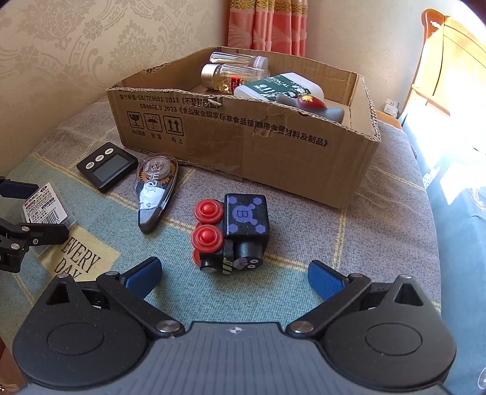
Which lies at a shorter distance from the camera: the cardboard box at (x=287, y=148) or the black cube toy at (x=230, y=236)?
the black cube toy
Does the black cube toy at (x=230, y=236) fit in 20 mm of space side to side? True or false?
false
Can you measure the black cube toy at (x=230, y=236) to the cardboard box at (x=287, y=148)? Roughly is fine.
8 cm
